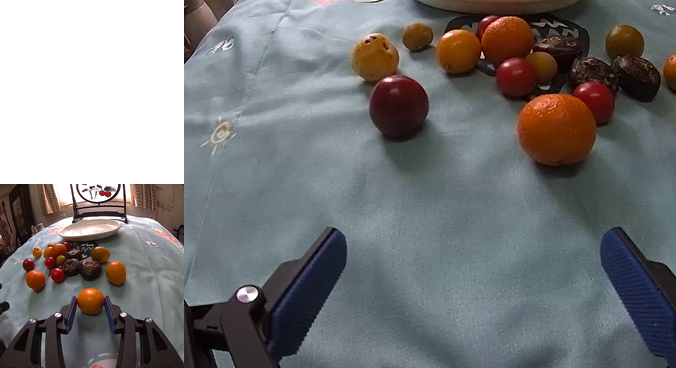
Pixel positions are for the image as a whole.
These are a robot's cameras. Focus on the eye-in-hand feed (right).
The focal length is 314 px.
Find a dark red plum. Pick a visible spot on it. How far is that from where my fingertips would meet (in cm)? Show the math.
Where the fingertips would meet: pixel (471, 221), depth ~ 13.1 cm
Dark red plum: pixel (398, 106), depth ~ 18.5 cm
Forward = object depth - fingertip depth = 18.5 - 13.1 = 5.4 cm
Right of the fingertips ~ -4.4 cm
Down from the fingertips ~ -5.5 cm
Total distance = sqrt(forward**2 + right**2 + down**2) = sqrt(5.4**2 + (-4.4)**2 + (-5.5)**2) = 8.9 cm
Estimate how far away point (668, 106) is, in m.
0.23
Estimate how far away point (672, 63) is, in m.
0.23
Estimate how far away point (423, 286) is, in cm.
13.2
